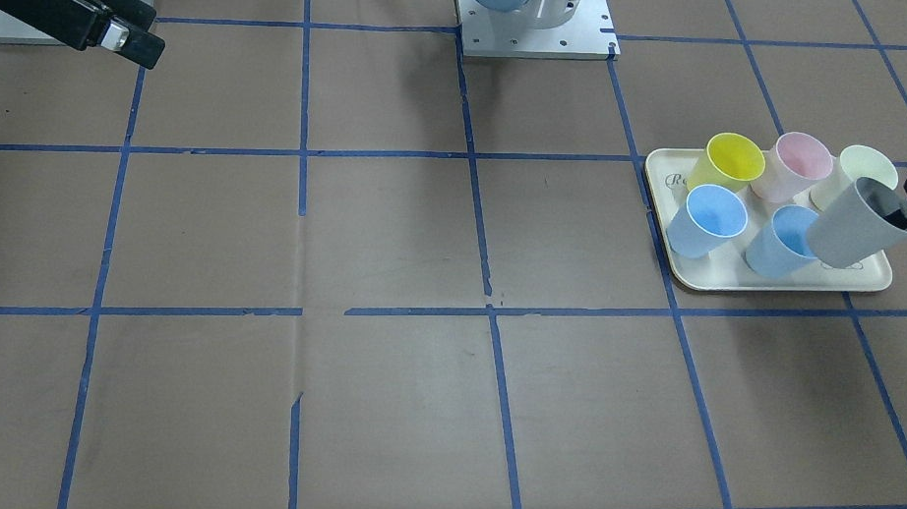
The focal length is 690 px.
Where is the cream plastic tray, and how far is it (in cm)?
(734, 211), 86.8 cm
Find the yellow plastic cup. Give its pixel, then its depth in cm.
(730, 160), 94.4 cm
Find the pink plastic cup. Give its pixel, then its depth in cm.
(780, 180), 91.1 cm
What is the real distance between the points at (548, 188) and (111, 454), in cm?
64.9
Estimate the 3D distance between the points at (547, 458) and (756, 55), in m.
0.753
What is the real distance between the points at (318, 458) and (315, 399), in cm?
6.6
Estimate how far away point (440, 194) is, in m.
0.948
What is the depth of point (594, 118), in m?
1.030
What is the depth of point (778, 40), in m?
1.120
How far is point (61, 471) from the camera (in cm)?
74.5
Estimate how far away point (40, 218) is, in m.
0.902
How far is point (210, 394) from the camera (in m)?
0.796
